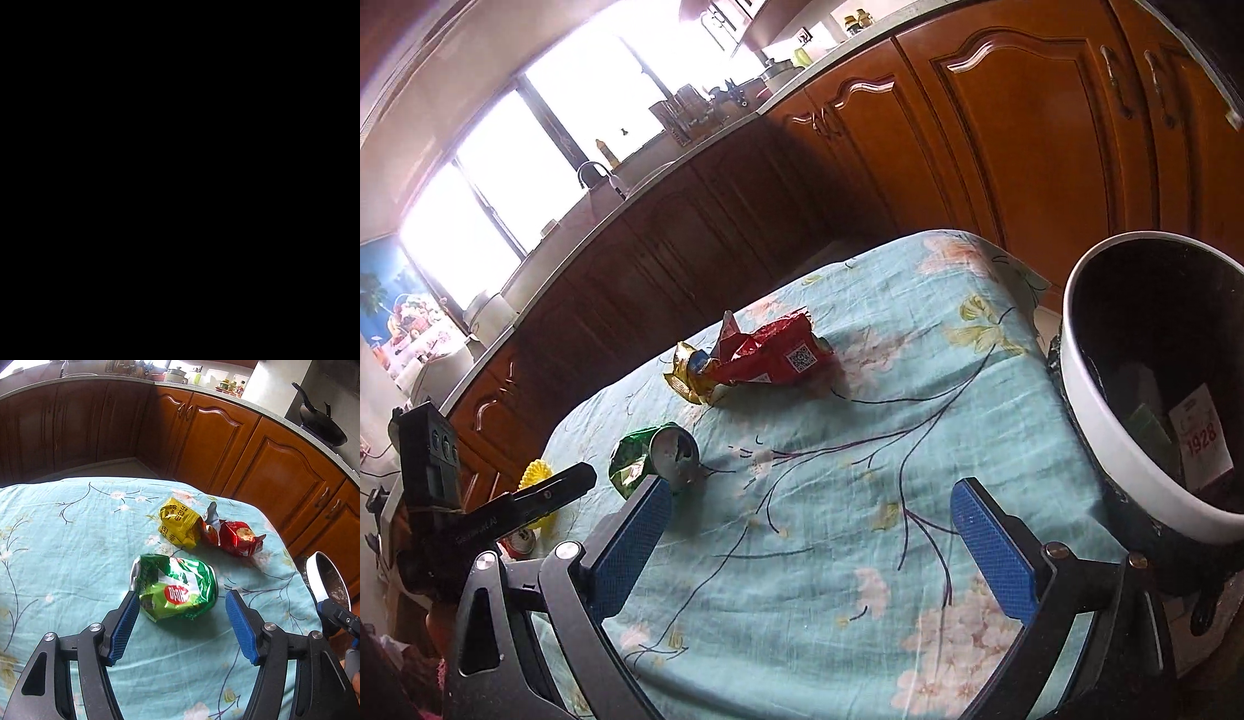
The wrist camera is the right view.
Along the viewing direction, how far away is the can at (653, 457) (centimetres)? 22 cm
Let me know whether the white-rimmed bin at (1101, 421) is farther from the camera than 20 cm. nope
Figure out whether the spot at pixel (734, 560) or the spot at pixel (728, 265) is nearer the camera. the spot at pixel (734, 560)
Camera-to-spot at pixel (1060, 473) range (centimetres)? 12 cm
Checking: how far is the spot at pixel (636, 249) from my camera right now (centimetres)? 118 cm
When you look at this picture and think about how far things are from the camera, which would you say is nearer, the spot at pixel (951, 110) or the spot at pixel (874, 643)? the spot at pixel (874, 643)
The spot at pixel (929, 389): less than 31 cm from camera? yep
